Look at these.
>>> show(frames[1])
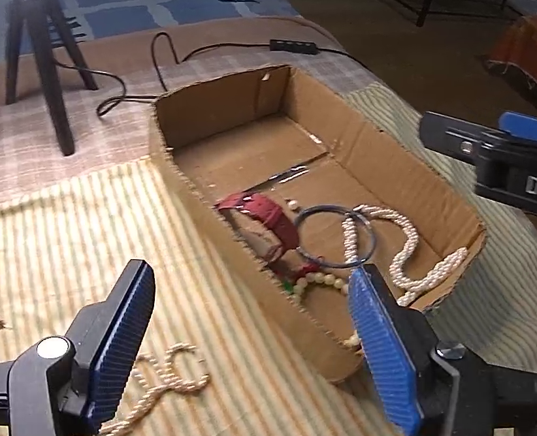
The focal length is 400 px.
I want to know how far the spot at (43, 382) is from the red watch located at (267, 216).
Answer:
210 mm
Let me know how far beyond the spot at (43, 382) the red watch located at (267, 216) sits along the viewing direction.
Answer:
203 mm
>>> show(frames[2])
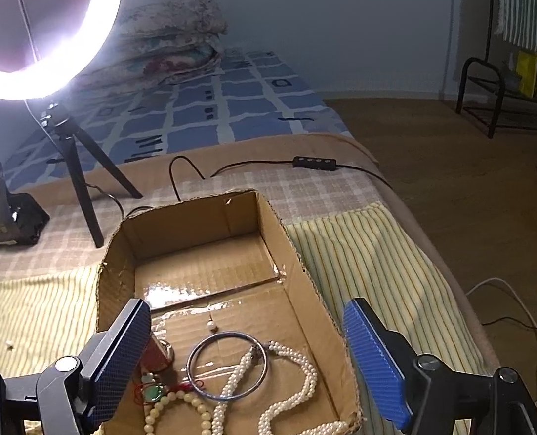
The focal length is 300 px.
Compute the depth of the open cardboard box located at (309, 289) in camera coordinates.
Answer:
239 mm
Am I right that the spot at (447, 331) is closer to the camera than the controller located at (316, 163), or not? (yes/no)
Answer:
Yes
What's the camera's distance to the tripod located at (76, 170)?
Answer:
342 mm
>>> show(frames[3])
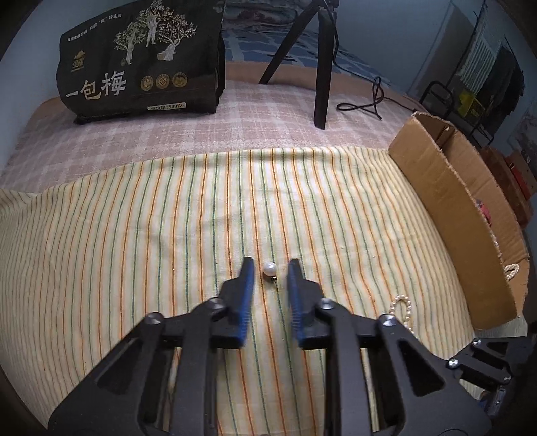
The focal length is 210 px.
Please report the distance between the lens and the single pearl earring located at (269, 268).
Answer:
124 mm
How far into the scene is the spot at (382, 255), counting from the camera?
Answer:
144 mm
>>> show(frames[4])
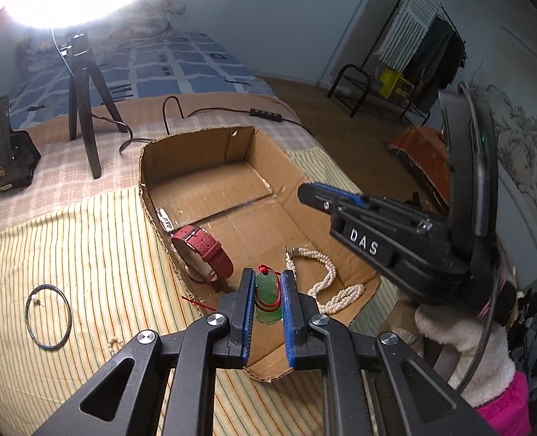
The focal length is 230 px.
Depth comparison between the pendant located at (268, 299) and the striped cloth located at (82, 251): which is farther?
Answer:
The striped cloth
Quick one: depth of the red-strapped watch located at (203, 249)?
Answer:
175 mm
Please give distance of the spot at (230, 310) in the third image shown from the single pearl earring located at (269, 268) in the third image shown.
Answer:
50 mm
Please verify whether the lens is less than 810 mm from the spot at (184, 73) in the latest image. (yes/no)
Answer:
Yes
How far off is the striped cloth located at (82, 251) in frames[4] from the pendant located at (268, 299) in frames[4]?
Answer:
213 mm
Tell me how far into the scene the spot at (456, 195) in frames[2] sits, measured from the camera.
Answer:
953 mm
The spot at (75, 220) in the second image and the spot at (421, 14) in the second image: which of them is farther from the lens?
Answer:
The spot at (421, 14) in the second image
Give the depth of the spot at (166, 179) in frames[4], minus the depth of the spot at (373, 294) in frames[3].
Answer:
143 mm
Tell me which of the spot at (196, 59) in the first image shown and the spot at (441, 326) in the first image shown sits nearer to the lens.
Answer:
The spot at (441, 326) in the first image shown
